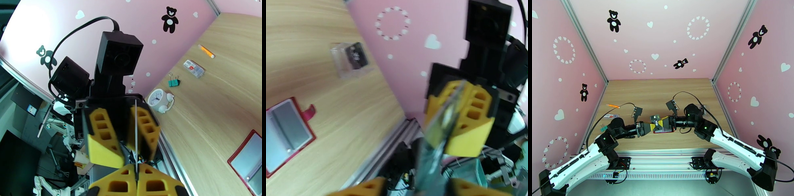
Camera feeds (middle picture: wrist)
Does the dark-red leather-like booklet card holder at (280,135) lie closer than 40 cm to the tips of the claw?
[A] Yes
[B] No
A
